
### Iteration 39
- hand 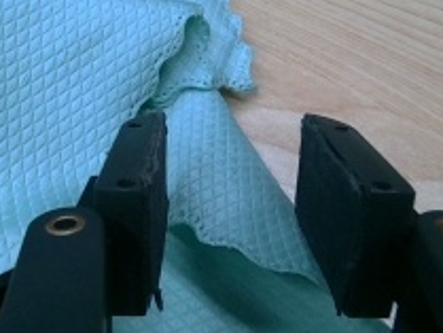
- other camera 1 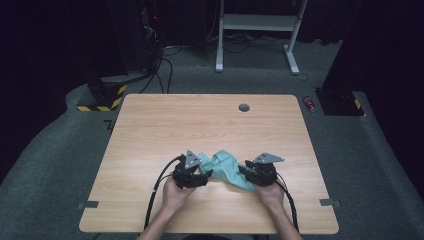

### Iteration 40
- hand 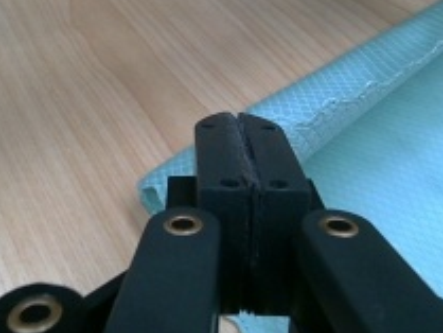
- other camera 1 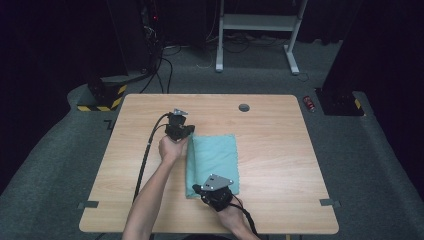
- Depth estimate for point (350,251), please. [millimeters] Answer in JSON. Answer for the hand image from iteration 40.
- {"answer_mm": 68}
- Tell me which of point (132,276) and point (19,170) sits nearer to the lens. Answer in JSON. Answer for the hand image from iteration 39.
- {"answer": "point (132,276)"}
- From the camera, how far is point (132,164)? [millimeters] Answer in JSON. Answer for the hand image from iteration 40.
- {"answer_mm": 164}
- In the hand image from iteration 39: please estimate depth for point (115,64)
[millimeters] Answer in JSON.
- {"answer_mm": 107}
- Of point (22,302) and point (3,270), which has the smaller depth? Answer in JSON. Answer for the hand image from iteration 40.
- {"answer": "point (22,302)"}
